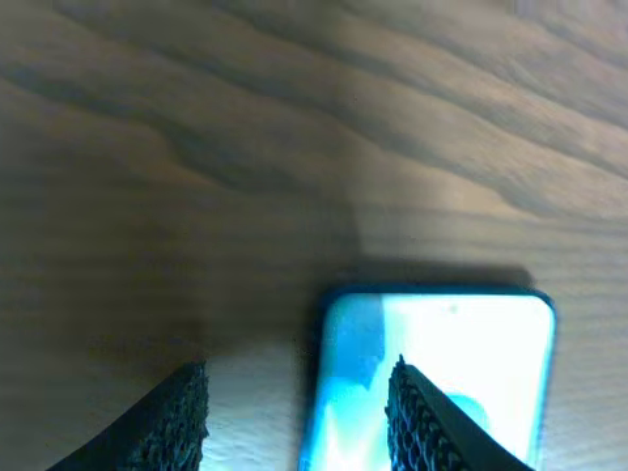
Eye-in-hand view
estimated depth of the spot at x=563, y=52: 13.0cm
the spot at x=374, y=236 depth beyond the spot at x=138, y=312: 2.1cm
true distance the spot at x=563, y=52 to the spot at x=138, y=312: 14.0cm
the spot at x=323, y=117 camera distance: 10.2cm
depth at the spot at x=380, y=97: 10.7cm
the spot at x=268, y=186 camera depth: 9.9cm
